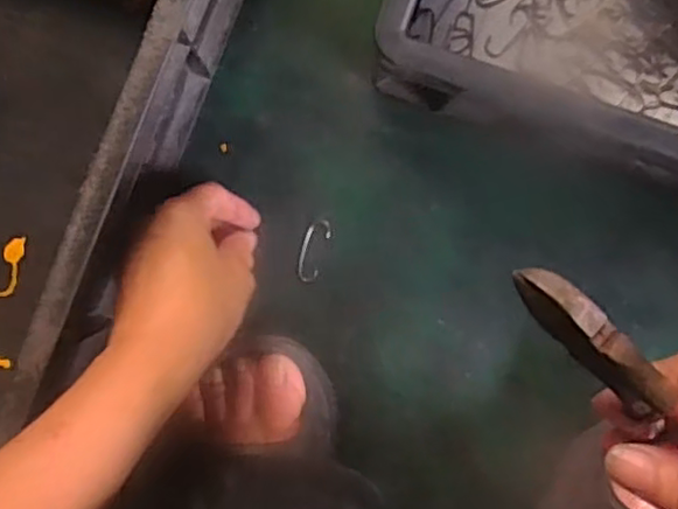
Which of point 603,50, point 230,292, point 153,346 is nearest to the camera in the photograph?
point 153,346

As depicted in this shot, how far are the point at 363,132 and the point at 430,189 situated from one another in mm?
50

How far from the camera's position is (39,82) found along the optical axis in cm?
42.5

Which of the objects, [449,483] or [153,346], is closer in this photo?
[153,346]

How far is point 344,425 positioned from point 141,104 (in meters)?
0.219

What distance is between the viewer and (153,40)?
0.306 metres

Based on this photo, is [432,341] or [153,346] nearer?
[153,346]

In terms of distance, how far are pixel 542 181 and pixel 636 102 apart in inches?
2.66

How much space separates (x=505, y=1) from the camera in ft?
1.378

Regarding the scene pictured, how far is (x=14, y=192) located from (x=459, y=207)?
255mm

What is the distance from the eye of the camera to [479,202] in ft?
1.395

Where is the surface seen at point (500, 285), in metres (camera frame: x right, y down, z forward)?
(0.092, 0.018, 0.431)

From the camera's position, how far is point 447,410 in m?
0.437

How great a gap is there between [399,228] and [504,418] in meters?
0.126

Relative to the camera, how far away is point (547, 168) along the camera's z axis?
1.387ft

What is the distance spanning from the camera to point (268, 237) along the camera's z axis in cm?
42.9

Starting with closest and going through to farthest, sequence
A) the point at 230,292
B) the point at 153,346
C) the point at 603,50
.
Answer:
the point at 153,346
the point at 230,292
the point at 603,50

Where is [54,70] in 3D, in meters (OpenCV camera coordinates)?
(-0.164, -0.106, 0.424)

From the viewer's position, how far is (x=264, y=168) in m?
0.431

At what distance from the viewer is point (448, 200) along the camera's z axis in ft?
1.395

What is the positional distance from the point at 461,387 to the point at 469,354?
0.020 meters

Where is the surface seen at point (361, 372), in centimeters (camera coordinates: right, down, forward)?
(1.3, 6.8, 43.2)

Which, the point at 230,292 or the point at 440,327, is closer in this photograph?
the point at 230,292
